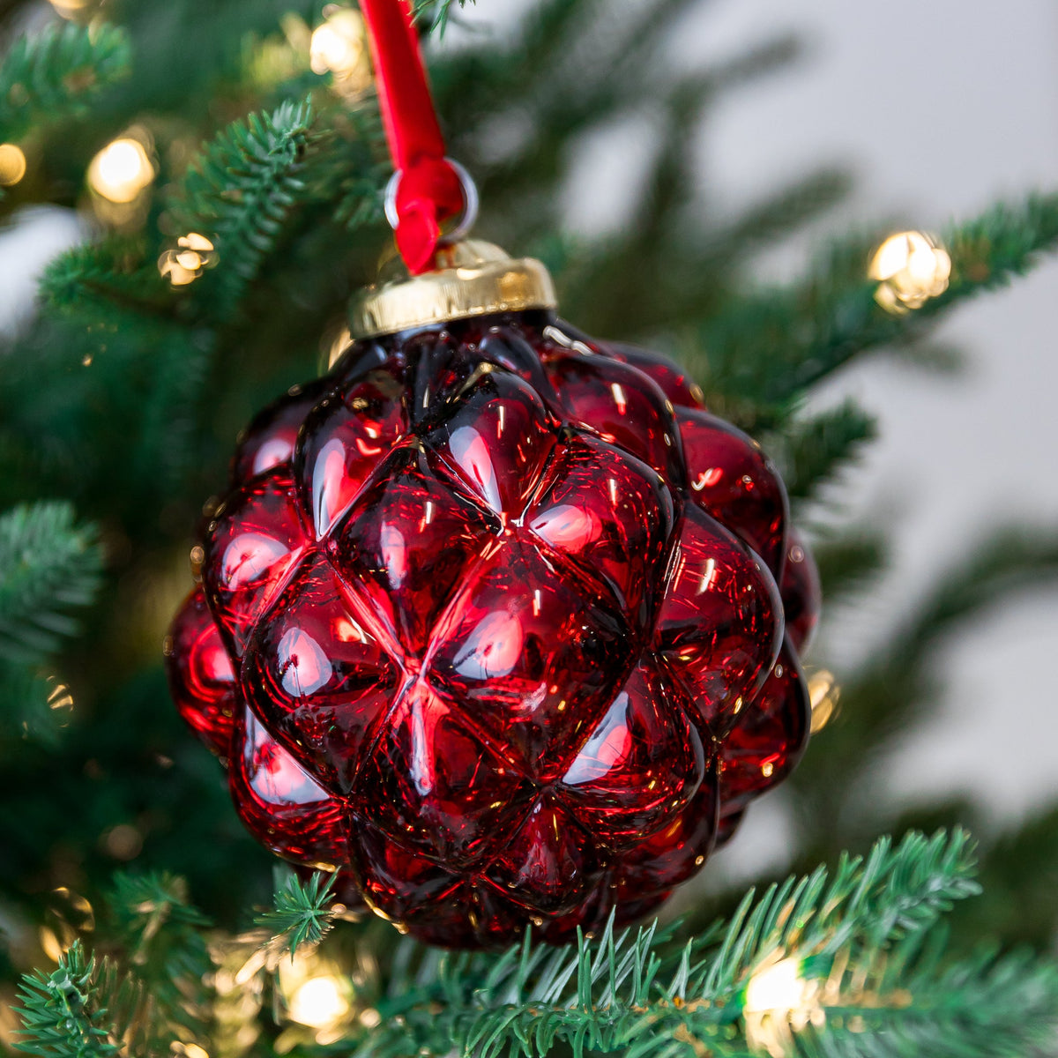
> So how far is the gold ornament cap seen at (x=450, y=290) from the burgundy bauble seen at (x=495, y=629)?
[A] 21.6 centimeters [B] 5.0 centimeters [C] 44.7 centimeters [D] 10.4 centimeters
[B]
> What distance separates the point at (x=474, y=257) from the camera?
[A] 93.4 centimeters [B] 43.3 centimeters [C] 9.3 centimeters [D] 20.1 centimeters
[D]
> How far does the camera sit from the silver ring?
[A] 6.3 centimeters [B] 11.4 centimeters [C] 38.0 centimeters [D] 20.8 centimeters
[D]
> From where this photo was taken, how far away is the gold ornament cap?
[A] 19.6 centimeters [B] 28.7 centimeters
[A]
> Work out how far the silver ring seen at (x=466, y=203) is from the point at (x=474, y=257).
1.2 centimeters
